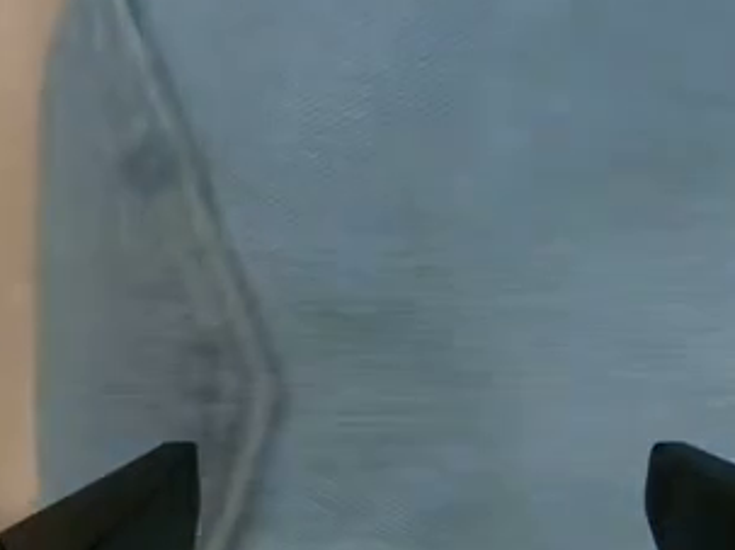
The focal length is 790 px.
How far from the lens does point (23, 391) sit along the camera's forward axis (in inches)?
8.51

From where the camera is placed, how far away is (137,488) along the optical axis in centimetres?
8.4

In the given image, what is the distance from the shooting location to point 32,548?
0.069 metres

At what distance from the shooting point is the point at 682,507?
0.092m

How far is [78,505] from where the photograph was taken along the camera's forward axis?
0.259ft

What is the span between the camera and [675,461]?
0.095 meters

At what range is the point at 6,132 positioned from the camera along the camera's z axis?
175mm

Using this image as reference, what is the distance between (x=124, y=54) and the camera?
16.0 centimetres

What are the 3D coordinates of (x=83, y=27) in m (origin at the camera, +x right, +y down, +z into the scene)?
(-0.057, -0.050, 0.160)

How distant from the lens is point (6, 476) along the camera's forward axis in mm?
234
